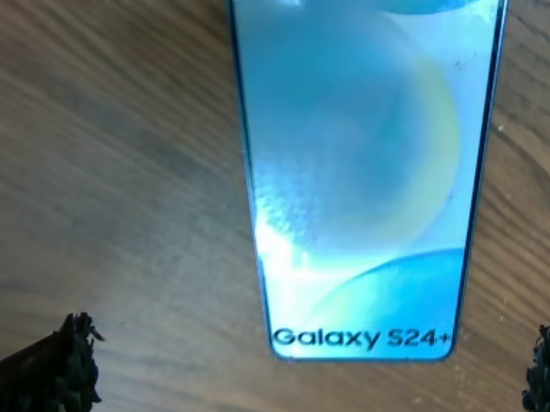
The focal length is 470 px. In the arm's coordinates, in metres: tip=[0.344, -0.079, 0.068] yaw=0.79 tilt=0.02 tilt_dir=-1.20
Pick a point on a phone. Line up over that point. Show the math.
Phone: at (367, 12)
Spot straight below the gripper: (318, 199)
Error right in the picture ≈ 0.013 m
Error up in the picture ≈ 0.059 m
Picture right, in the arm's axes = (cos(yaw), sin(yaw)) = (cos(0.79), sin(0.79)) = (0.704, 0.710)
Picture up, in the arm's axes = (-sin(yaw), cos(yaw)) = (-0.710, 0.704)
Move = error right × picture right + error up × picture up = 0.013 × (0.704, 0.710) + 0.059 × (-0.710, 0.704) = (-0.033, 0.051) m
Goal = tip + move = (0.344, -0.079) + (-0.033, 0.051) = (0.311, -0.028) m
Distance to move = √((-0.033)² + 0.051²) = 0.061 m
Lined up already (within 0.02 m)? 0.061 ≥ 0.02, so no
